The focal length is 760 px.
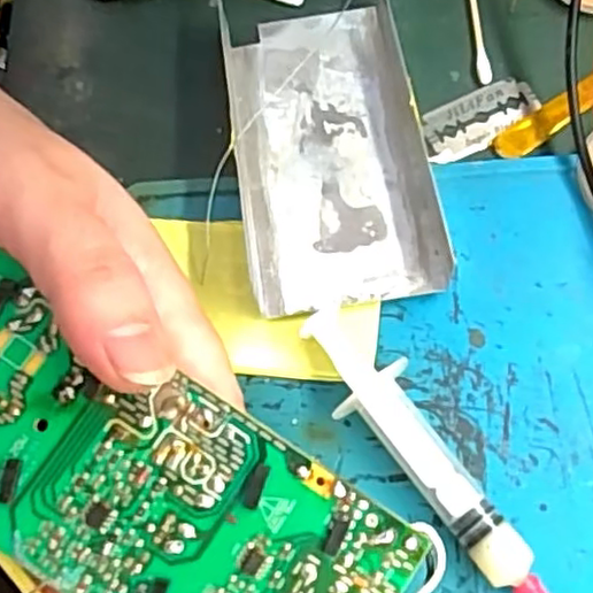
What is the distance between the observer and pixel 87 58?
29.3 cm

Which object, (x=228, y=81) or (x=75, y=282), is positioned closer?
(x=75, y=282)

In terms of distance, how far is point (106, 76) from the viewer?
0.952ft

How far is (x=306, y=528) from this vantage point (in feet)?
0.588

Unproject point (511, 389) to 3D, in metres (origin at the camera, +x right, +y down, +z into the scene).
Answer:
(0.065, 0.028, 0.226)

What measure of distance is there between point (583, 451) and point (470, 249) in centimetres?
7.1

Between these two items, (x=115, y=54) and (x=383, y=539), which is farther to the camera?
(x=115, y=54)

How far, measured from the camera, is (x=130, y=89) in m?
0.287

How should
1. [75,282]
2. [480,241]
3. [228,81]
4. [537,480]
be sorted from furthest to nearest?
[228,81] > [480,241] > [537,480] > [75,282]

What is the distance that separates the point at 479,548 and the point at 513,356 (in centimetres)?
6.0

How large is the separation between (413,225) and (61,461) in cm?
13.0

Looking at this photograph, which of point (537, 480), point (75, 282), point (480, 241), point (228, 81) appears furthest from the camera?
point (228, 81)

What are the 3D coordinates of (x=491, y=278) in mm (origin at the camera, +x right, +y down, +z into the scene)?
(62, -6, 241)

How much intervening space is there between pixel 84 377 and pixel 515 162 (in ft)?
0.517

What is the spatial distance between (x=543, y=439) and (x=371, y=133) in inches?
4.67

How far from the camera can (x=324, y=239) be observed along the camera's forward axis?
0.248 m

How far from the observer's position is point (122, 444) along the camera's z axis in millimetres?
184

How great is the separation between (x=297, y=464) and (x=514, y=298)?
0.097 metres

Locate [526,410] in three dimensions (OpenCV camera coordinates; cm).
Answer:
(6.8, 3.4, 22.3)

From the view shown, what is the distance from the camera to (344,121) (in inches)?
10.60

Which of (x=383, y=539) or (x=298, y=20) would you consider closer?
(x=383, y=539)

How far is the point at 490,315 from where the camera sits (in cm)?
23.6

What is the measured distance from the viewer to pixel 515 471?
0.710ft
